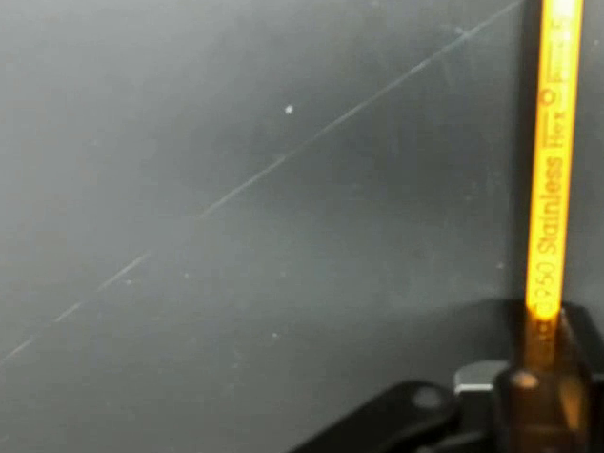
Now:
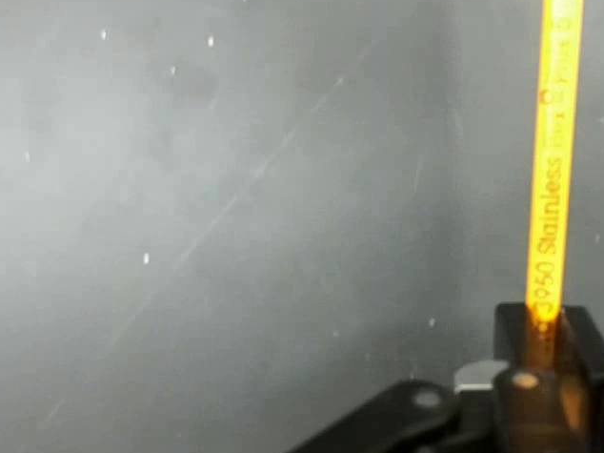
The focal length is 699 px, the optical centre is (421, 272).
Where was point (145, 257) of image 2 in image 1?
[288, 107]
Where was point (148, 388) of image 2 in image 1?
[249, 272]
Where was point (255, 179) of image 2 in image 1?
[461, 41]
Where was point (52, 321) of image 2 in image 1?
[148, 159]
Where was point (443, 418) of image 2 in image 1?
on the gripper
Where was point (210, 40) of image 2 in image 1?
out of view
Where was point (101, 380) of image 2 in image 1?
[194, 247]
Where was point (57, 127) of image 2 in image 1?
out of view
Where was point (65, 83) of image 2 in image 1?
out of view
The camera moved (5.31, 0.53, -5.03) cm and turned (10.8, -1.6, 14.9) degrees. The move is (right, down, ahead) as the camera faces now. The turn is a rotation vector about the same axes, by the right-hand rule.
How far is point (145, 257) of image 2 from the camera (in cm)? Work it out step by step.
Same point in image 1: (288, 107)
Lens distortion: small
Without the rotation = (288, 107) rotated by (-10.8, 1.6, -14.9) degrees = (290, 277)
Parallax in x = 290 − 145 = 145 px
Pixels from centre = 290 − 421 = -131 px
Depth = (focal length × move right − pixels from centre × move ahead) / parallax = (699 × 5.31 − (-131) × (-5.03)) / 145 = (3711.69 − 658.93) / 145 = 3052.76 / 145 = 21.1 cm
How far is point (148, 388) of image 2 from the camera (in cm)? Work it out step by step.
Same point in image 1: (249, 272)
Lens distortion: small
Without the rotation = (249, 272) rotated by (-10.8, 1.6, -14.9) degrees = (289, 446)
Parallax in x = 289 − 148 = 141 px
Pixels from centre = 289 − 421 = -132 px
Depth = (focal length × move right − pixels from centre × move ahead) / parallax = (699 × 5.31 − (-132) × (-5.03)) / 141 = (3711.69 − 663.96) / 141 = 3047.73 / 141 = 21.6 cm
